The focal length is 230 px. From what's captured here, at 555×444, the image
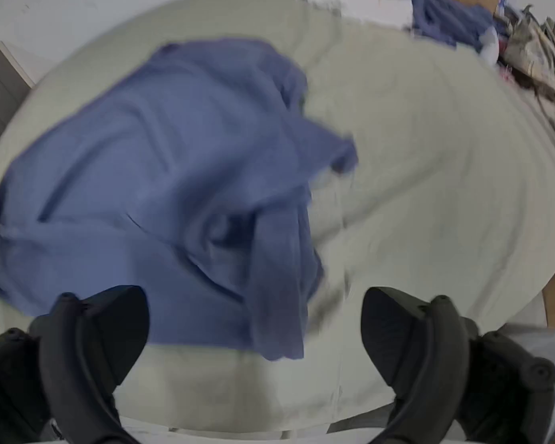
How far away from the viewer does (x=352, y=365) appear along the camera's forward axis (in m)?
0.144

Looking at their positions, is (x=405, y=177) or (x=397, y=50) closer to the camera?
(x=405, y=177)

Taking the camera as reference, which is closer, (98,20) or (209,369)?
(209,369)

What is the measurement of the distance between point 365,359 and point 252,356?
83 millimetres

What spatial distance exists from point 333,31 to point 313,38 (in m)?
0.048

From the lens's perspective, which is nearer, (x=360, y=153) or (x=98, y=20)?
(x=360, y=153)

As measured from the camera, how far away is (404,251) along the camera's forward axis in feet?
0.546

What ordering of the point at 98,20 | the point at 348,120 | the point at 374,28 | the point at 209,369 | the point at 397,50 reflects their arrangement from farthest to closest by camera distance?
the point at 98,20, the point at 374,28, the point at 397,50, the point at 348,120, the point at 209,369

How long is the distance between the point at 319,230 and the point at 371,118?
136mm

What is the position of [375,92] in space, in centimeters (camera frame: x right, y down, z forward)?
(12.1, -14.8, 22.4)

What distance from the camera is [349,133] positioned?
0.676 feet

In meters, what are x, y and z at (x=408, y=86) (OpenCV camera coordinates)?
(0.175, -0.165, 0.226)

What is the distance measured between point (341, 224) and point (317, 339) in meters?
0.090

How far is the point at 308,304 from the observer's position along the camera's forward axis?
161mm

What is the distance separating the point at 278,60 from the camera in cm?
24.6

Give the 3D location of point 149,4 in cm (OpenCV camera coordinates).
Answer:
(-52.6, -90.8, 54.4)

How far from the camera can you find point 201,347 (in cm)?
16.5

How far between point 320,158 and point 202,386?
22.2 centimetres

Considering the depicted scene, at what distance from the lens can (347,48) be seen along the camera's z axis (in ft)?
0.855

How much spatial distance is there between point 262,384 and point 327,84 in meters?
0.306

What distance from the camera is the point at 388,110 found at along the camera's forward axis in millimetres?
214

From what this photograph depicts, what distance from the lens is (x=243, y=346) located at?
0.521 ft

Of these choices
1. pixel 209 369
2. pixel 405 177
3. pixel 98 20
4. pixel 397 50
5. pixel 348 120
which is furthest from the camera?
pixel 98 20
